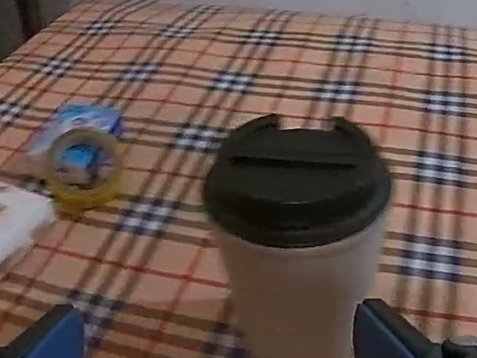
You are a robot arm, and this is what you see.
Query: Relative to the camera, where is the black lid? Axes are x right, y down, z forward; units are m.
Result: (0.025, 0.010, 0.250)
